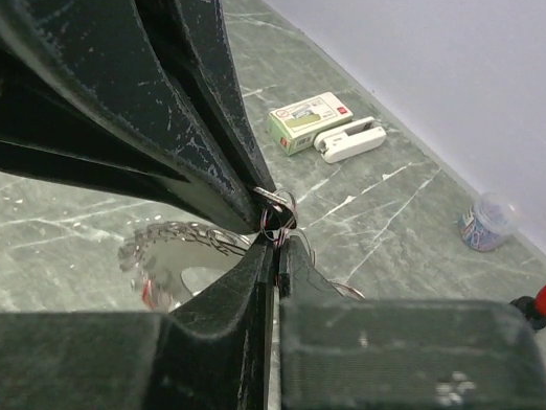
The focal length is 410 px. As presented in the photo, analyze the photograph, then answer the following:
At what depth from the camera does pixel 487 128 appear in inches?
21.30

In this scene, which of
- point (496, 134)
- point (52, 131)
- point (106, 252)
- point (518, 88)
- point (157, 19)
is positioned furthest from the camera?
point (496, 134)

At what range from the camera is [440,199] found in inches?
21.91

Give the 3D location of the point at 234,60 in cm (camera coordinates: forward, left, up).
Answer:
(64.9, 6.0, 23.0)

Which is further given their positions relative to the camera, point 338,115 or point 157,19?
point 338,115

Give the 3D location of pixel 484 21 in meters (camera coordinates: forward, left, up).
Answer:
(0.482, -0.261, 0.227)

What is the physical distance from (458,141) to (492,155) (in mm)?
52

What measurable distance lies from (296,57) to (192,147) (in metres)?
0.636

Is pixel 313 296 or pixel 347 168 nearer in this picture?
pixel 313 296

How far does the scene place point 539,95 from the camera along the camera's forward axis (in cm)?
47.0

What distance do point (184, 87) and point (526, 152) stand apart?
55.2 centimetres

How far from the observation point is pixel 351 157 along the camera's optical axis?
572 mm

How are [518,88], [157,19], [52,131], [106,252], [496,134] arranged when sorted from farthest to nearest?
[496,134]
[518,88]
[106,252]
[52,131]
[157,19]

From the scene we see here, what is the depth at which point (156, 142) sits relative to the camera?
3.23 inches

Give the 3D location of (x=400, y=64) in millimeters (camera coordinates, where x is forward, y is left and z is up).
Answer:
(607, -193, 214)

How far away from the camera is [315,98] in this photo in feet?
1.885

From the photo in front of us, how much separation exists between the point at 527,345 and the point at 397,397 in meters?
0.012

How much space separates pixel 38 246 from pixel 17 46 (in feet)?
1.431

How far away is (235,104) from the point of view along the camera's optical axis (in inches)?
4.00

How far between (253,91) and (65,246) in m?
0.334

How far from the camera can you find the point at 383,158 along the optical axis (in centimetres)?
58.2

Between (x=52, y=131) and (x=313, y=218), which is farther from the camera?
(x=313, y=218)

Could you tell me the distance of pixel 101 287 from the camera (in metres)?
0.417
